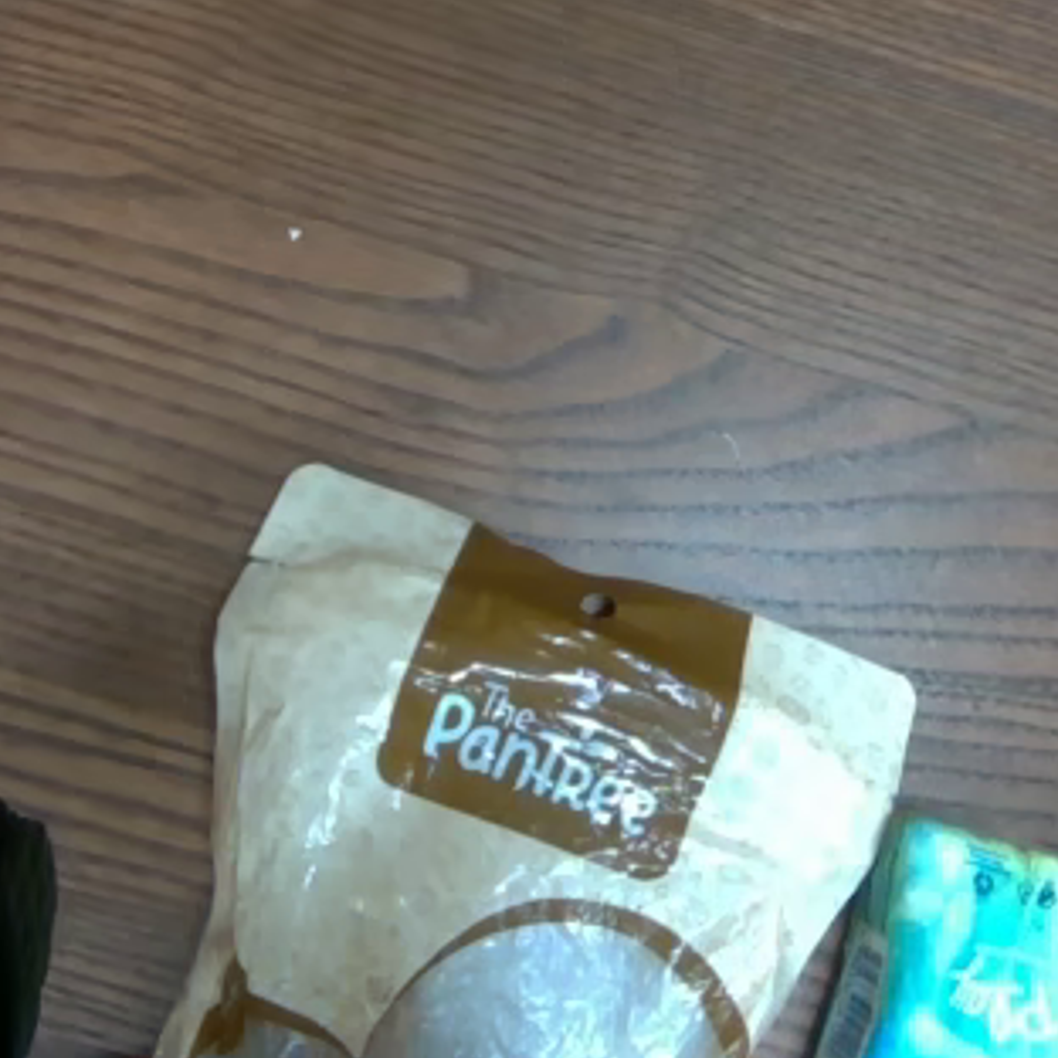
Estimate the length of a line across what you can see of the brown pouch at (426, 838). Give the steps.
Real size ≈ 13.2 cm
Edge pixels: (219, 767), (799, 968)
Size in the image = √((799 − 219)² + (968 − 767)²) = 614 px
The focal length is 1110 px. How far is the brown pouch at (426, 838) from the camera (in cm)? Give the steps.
Depth = focal length × real size ÷ size in the image = 1110 × 13.2 ÷ 614 = 23.9 cm
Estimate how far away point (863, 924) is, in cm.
24.2
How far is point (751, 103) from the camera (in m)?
0.288
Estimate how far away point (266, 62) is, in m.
0.276
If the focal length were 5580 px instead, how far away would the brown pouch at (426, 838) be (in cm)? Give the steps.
Depth = focal length × real size ÷ size in the image = 5580 × 13.2 ÷ 614 = 120.0 cm
